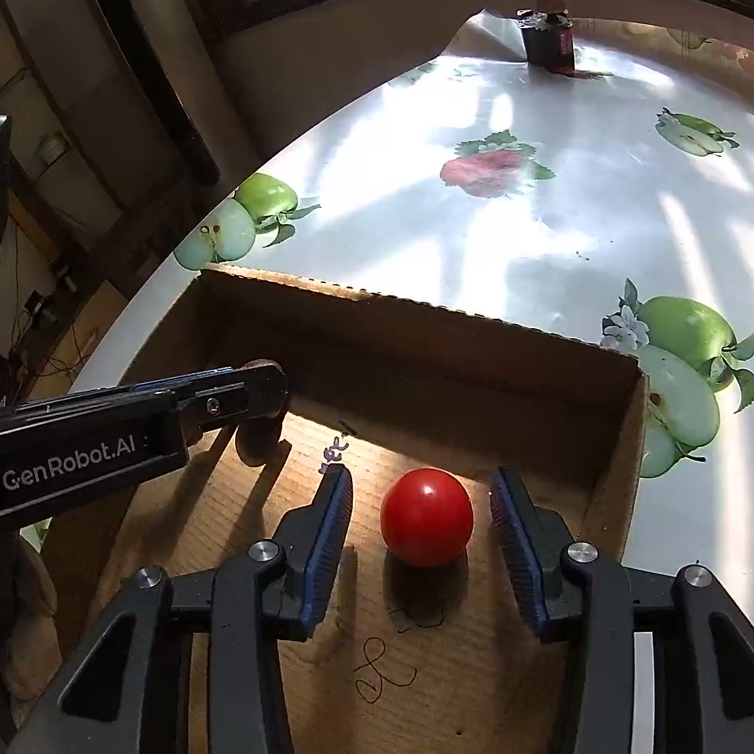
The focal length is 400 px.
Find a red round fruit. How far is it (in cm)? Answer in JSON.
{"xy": [426, 515], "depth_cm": 10.3}
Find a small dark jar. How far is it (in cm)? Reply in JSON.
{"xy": [547, 37], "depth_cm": 29.8}
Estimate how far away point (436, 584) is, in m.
0.118
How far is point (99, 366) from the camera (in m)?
0.182
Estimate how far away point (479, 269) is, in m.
0.187
